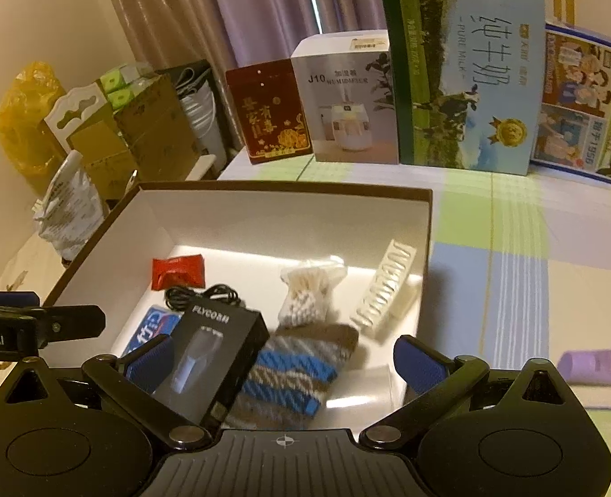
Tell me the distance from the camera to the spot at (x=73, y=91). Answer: Somewhere near 1021 millimeters.
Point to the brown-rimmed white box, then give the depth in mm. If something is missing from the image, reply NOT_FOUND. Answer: (x=285, y=186), 310 millimeters
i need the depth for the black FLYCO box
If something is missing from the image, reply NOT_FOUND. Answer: About 281 millimeters.
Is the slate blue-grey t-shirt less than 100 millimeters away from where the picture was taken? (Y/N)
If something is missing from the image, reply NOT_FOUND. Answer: NOT_FOUND
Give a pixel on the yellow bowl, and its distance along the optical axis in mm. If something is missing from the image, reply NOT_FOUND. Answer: NOT_FOUND
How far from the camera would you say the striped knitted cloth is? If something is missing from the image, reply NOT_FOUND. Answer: Approximately 252 millimeters.
